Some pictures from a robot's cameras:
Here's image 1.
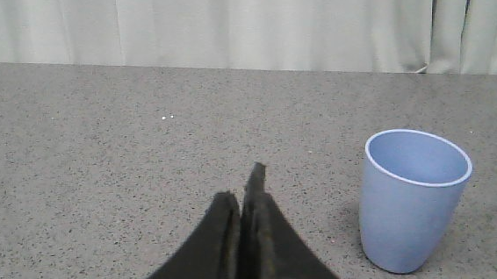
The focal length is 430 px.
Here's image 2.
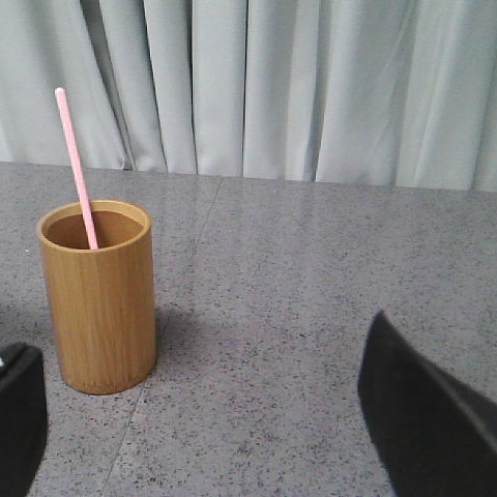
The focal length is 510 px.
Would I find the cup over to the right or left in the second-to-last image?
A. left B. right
B

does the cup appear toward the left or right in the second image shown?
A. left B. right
A

